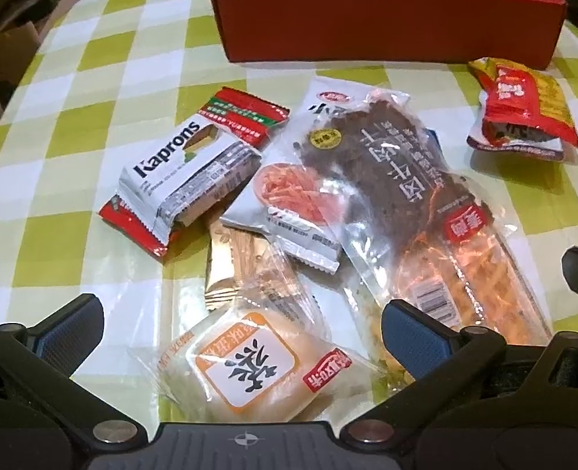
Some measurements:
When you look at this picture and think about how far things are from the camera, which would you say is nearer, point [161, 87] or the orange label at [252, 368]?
The orange label at [252, 368], I think.

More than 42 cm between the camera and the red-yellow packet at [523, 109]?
No

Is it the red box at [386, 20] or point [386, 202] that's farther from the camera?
That's the red box at [386, 20].

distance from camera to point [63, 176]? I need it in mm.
I'd say 287 mm.

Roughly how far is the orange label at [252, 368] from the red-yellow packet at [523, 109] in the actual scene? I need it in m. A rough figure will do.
approx 0.23 m

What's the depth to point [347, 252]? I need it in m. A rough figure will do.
Estimated at 0.22 m.

